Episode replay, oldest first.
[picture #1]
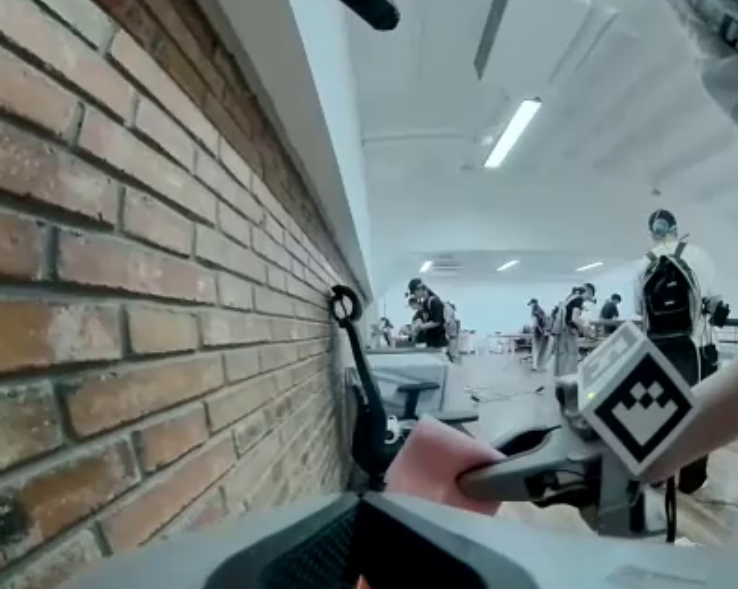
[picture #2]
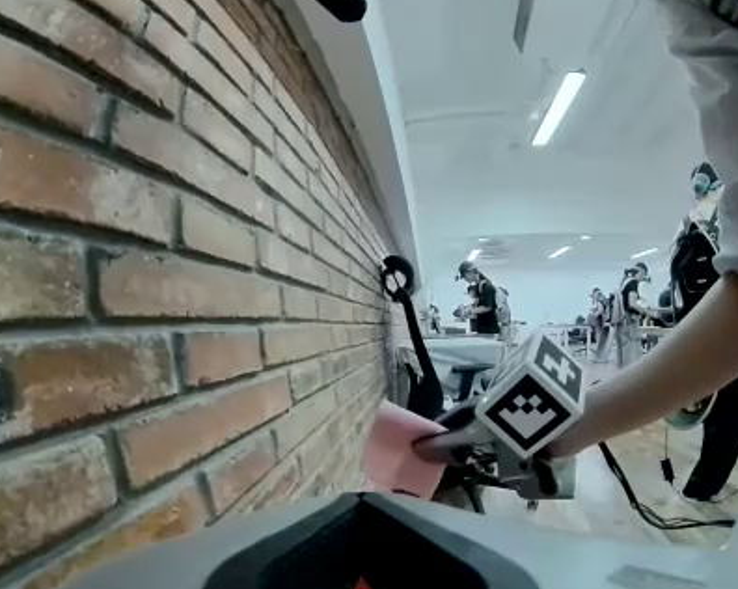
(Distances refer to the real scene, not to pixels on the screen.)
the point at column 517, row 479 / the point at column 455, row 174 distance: 4.040 m.
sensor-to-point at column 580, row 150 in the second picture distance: 3.176 m.
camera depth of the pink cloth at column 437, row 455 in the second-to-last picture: 0.218 m.
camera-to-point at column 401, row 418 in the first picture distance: 1.518 m.
